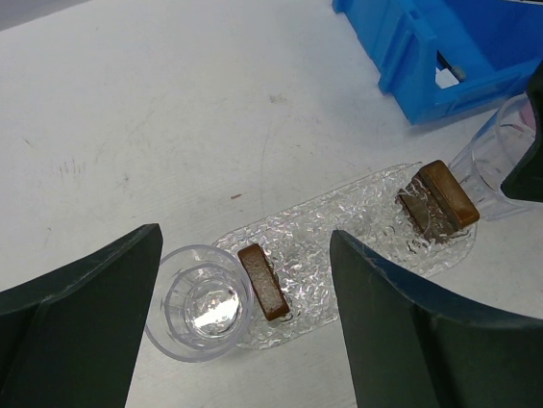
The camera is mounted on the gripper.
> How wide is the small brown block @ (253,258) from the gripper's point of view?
Close to 1.9 centimeters.
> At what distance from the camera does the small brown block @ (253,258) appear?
29.3 centimeters.
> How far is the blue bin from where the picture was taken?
It's 34.0 centimeters away.
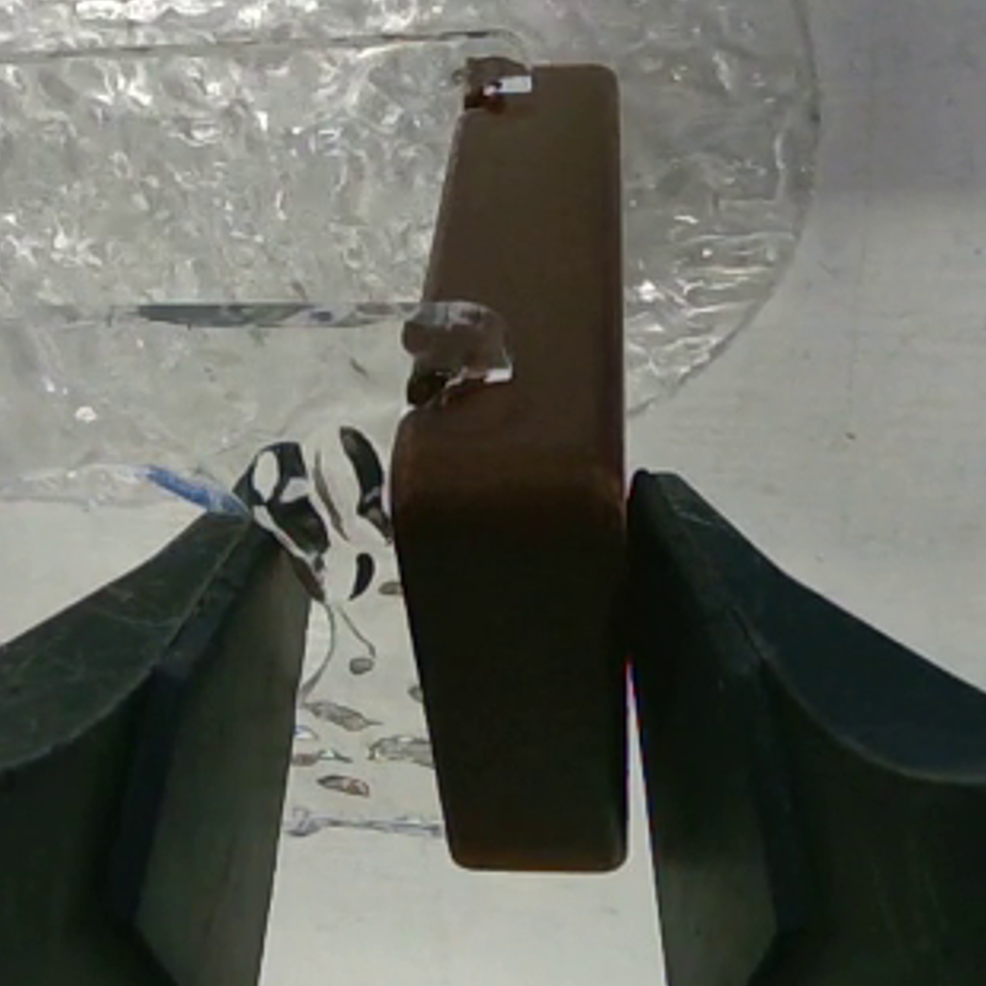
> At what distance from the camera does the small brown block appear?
10.3 centimeters.
